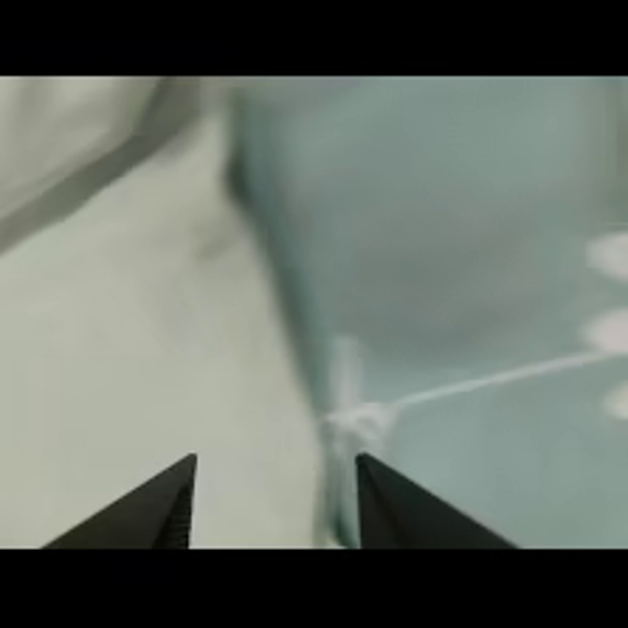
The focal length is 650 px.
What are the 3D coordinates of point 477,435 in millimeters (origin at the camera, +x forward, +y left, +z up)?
(211, -53, -39)

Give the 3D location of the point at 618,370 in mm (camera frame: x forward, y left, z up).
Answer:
(187, -85, -16)

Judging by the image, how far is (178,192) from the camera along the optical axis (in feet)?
0.813

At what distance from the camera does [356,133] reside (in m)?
0.206

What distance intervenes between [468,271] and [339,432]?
0.256ft

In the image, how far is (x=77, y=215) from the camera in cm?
27.9

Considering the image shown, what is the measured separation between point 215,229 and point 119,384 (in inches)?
3.78

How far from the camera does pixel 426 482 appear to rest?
0.738 feet

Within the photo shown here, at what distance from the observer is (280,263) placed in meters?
0.232

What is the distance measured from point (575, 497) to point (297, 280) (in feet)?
0.373

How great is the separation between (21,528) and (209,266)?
22.9cm

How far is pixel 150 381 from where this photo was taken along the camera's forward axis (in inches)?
11.06

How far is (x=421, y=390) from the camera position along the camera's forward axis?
8.56 inches

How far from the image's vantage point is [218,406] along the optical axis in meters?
0.264

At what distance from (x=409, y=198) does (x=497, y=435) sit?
8.0 centimetres

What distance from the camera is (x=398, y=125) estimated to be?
0.199 meters

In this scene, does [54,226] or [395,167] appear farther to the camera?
[54,226]

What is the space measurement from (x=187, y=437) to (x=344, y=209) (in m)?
0.128

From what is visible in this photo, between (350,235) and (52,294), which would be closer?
(350,235)

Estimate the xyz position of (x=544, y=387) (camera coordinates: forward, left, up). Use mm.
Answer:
(198, -69, -22)

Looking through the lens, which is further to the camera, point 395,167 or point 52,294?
point 52,294
